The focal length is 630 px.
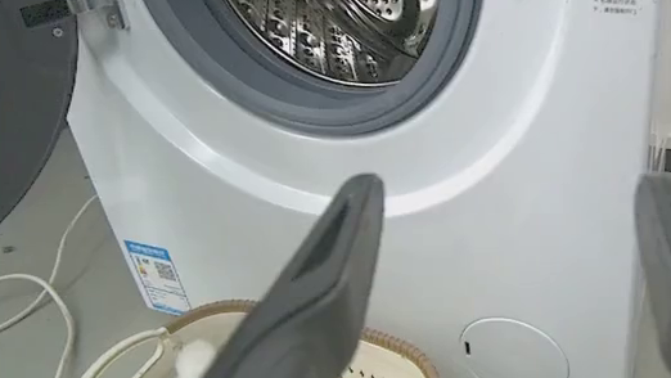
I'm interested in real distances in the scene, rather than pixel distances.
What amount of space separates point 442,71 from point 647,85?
6.53 inches

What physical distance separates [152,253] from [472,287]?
412mm

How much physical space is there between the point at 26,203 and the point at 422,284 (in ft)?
3.04

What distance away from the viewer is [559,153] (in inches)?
18.42

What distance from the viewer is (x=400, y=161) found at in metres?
0.58

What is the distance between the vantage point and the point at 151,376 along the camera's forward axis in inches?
25.98

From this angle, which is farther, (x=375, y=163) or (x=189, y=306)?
(x=189, y=306)

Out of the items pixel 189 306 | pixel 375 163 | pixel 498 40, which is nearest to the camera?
pixel 498 40

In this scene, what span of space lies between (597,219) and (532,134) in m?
0.09

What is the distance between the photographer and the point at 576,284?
0.53 m

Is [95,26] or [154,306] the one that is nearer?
[95,26]

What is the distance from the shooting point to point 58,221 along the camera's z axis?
3.999 feet

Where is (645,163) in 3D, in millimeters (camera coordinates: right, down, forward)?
(229, -18, 437)

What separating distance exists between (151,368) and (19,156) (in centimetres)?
22.7

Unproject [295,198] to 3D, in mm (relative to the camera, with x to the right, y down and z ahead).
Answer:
(-38, 8, 659)

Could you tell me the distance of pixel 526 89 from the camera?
0.47m

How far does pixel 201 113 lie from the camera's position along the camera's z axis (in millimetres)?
676

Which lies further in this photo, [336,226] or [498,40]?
[498,40]

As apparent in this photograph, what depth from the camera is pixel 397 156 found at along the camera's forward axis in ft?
1.89

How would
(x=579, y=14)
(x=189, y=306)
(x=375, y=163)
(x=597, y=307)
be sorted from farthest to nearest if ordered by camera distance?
(x=189, y=306)
(x=375, y=163)
(x=597, y=307)
(x=579, y=14)

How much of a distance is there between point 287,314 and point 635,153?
41.5 centimetres

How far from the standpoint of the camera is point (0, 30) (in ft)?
1.98

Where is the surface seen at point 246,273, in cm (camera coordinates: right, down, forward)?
(-9.5, 9.2, 75.4)
